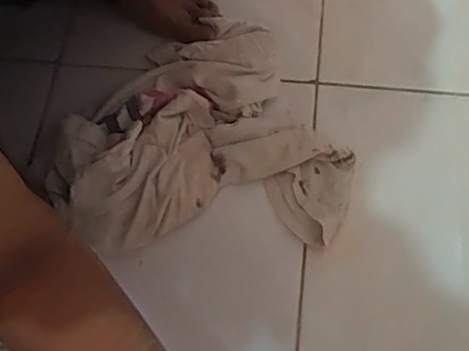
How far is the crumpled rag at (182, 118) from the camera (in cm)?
52.7
